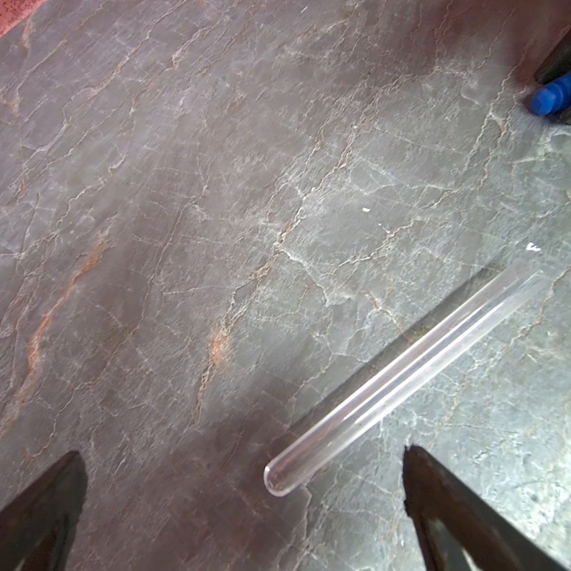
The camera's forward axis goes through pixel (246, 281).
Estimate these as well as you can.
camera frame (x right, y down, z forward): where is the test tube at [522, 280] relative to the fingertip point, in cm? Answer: [12.9, -5.2, 5.4]
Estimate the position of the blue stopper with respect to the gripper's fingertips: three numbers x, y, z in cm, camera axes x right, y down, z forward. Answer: [16.7, -14.5, 6.9]
